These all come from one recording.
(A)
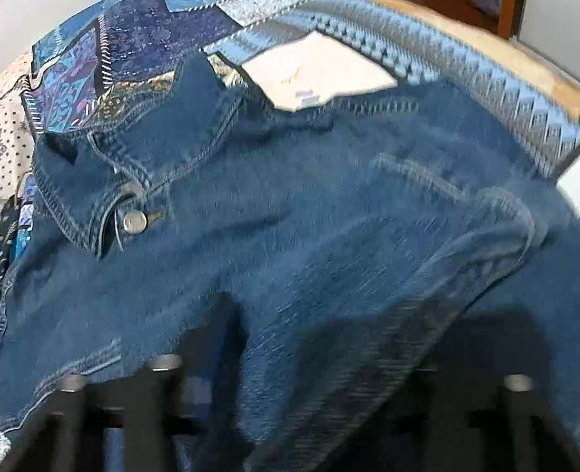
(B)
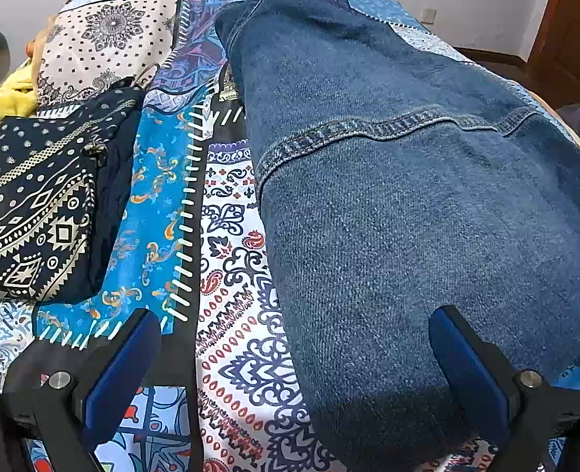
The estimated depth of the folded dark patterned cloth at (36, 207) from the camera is 231 millimeters.
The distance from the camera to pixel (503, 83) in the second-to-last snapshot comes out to 195 millimeters.
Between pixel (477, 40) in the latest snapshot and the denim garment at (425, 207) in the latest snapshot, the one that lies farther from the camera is pixel (477, 40) in the latest snapshot.
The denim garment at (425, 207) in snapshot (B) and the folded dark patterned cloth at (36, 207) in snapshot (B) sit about 311 millimeters from each other.
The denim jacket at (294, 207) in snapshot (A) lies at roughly 190 millimeters from the camera.
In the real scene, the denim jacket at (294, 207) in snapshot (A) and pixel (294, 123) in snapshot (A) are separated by 75 millimeters, point to point.
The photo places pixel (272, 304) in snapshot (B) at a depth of 181 millimeters.
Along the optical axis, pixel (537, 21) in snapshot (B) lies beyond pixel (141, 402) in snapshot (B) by 1112 millimeters.
